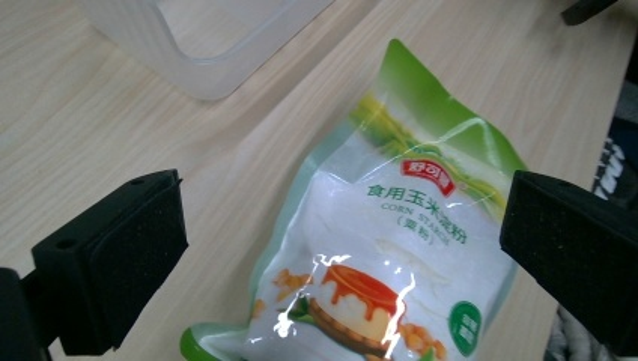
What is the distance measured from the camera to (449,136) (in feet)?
0.738

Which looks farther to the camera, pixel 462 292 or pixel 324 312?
pixel 462 292

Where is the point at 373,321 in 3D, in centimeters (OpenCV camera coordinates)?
(2.6, 6.4, 14.8)

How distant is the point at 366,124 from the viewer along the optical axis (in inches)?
7.67

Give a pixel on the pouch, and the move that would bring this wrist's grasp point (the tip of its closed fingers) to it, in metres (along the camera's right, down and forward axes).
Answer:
[390, 248], offset (0.027, 0.029, 0.055)

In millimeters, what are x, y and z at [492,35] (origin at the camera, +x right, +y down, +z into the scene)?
(171, -141, 315)

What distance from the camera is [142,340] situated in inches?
6.71

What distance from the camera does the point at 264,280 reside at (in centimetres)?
16.3

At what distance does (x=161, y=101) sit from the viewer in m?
0.228

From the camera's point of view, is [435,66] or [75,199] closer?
[75,199]

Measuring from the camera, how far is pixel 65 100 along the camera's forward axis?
0.710ft

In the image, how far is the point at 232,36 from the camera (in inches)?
10.25

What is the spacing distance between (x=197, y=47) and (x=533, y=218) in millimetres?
251

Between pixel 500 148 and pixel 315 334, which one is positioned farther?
pixel 500 148

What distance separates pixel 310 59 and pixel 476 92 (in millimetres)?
145

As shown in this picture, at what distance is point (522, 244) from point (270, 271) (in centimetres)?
11.6

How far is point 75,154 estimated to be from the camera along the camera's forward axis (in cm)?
20.3

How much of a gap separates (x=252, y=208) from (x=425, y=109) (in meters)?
0.132
